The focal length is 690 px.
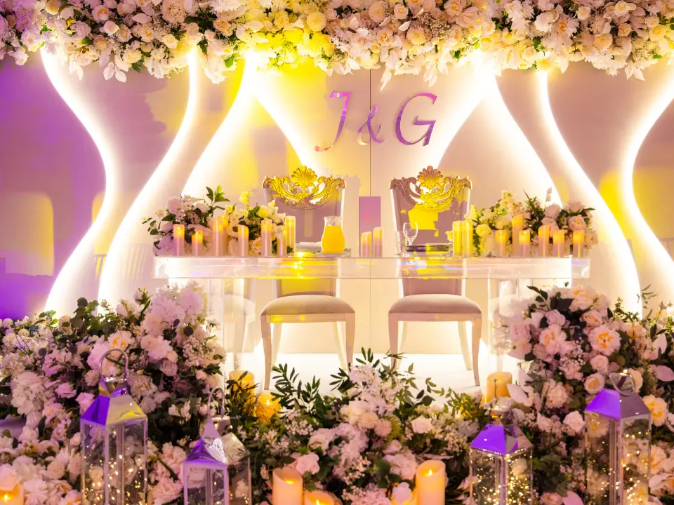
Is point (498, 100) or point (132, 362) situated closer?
point (132, 362)

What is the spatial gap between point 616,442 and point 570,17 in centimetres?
319

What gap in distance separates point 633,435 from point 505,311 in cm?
156

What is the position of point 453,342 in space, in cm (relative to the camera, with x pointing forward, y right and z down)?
(472, 81, 63)

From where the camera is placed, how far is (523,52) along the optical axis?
4.19 m

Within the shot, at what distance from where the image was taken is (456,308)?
11.4 ft

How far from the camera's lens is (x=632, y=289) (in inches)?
176

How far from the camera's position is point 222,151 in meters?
4.74

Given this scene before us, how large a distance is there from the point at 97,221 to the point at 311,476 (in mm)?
3419

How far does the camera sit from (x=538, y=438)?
6.20ft

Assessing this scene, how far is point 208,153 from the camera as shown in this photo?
15.6 feet

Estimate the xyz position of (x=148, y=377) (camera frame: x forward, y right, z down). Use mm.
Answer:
(2066, -555, 370)

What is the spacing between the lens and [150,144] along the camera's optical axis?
15.4 feet

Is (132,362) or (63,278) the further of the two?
(63,278)

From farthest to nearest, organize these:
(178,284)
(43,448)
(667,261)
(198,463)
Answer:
(667,261), (178,284), (43,448), (198,463)

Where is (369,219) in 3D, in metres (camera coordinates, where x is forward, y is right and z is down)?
(3.47, 0.17, -0.17)

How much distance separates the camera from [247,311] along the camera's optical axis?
3486mm

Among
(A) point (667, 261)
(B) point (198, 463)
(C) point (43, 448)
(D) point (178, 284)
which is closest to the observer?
(B) point (198, 463)

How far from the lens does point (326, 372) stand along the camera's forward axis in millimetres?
3919

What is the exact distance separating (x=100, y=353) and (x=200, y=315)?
0.36 meters

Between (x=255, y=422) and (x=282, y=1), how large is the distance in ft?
10.1

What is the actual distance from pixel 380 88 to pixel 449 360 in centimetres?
187

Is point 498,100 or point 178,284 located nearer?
point 178,284
